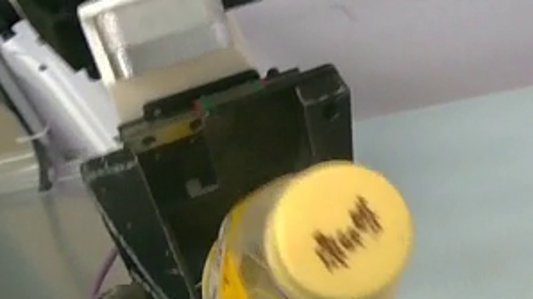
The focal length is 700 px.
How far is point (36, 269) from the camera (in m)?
0.788
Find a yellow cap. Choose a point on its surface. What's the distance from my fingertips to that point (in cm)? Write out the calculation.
Where the fingertips would meet: at (347, 297), depth ≈ 14.9 cm
Yellow cap: at (338, 230), depth ≈ 15.3 cm
Ahead = object depth − fingertip depth = 15.3 − 14.9 = 0.4 cm
Right of the fingertips ≈ -0.2 cm
Down from the fingertips ≈ -1.4 cm
Total distance = √(ahead² + right² + down²) = √(0.4² + (-0.2)² + (-1.4)²) = 1.5 cm
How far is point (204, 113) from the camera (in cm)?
28.8
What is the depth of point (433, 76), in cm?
89.5
